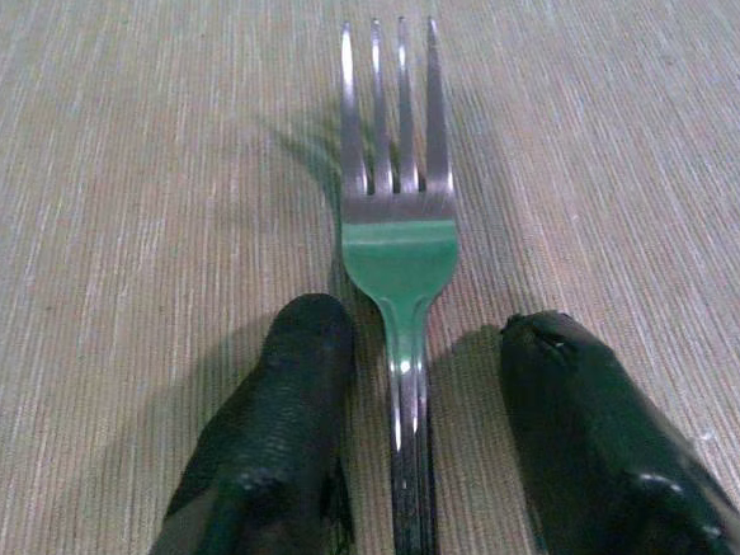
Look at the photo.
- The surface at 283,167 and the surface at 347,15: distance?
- about 5.7 cm
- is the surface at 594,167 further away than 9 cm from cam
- yes
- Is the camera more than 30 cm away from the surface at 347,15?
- no
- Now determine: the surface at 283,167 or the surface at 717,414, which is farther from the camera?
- the surface at 283,167
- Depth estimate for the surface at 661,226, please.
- about 11.3 cm
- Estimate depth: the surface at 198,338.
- about 11.0 cm
